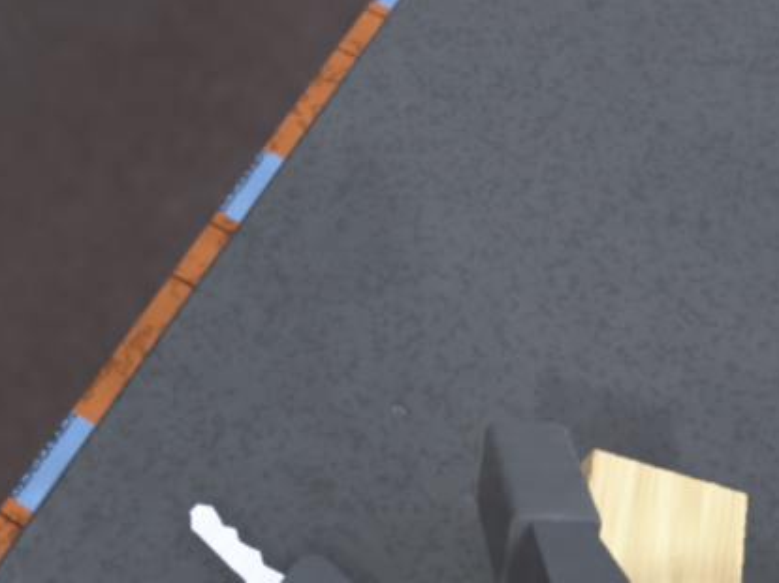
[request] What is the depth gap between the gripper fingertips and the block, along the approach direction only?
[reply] 61 millimeters
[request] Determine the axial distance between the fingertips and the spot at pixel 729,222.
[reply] 162 millimeters
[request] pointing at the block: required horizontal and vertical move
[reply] 92 millimeters right and 70 millimeters down
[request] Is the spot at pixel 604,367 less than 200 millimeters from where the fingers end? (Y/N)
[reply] Y
